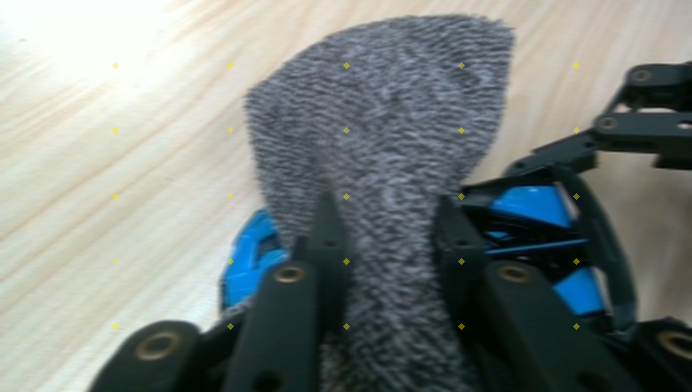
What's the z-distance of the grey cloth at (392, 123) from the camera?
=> 9.3 cm
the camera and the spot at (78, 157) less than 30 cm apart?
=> Yes
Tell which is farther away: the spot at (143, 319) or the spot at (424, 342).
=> The spot at (143, 319)
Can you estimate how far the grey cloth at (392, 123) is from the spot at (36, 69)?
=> 17.8 cm
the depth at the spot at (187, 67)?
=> 17.8 cm
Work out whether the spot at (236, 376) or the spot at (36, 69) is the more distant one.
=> The spot at (36, 69)
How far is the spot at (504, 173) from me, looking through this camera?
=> 15.3 cm
